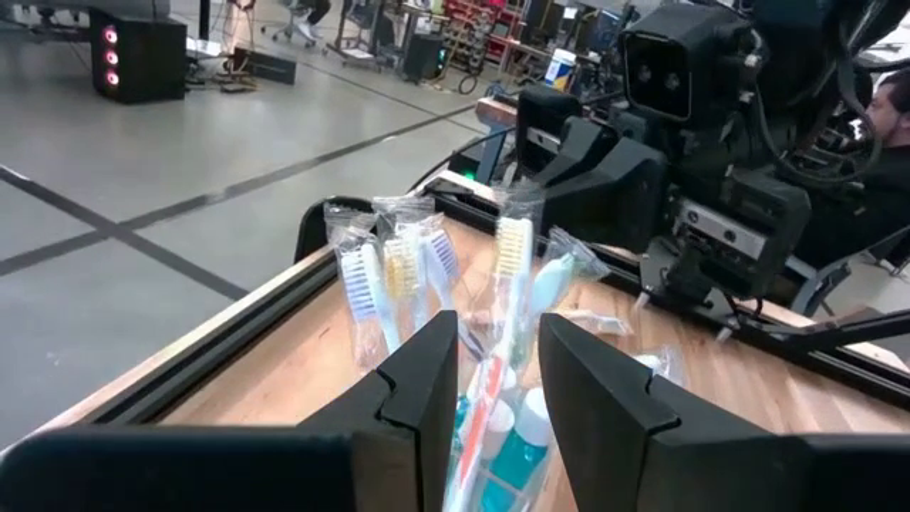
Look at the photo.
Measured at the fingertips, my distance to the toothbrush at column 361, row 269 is 101 mm.
